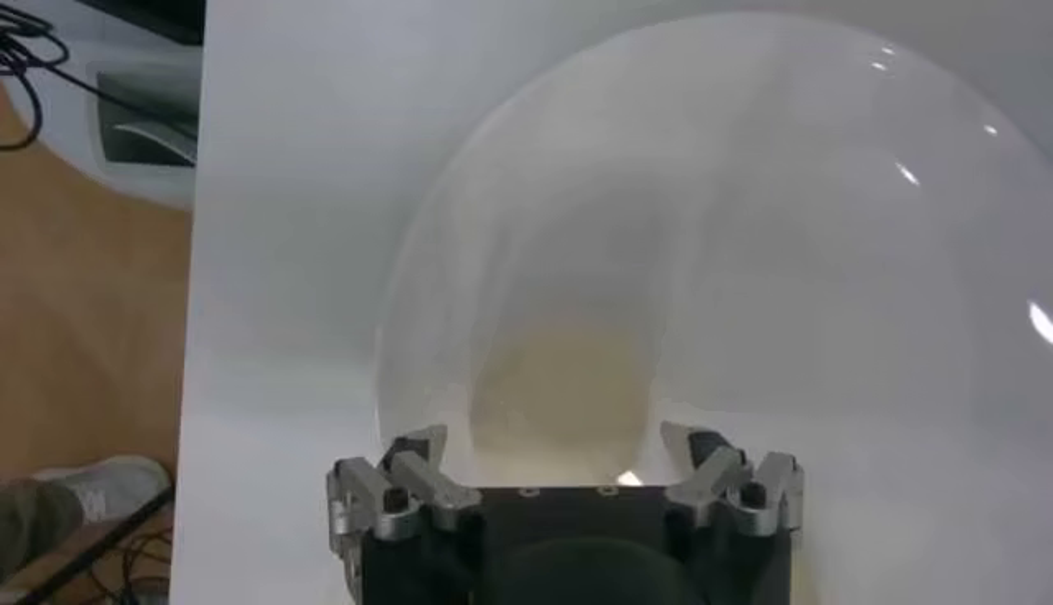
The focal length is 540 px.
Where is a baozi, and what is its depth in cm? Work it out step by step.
Location: (560, 385)
Edge pixels: (473, 403), (649, 403)
Apparent size = 649 - 473 = 176 px
Real size ≈ 8.1 cm
Distance = focal length · real size / apparent size = 540 · 8.1 / 176 = 24.9 cm
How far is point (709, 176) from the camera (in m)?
0.24
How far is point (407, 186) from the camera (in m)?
0.25
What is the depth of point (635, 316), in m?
0.25
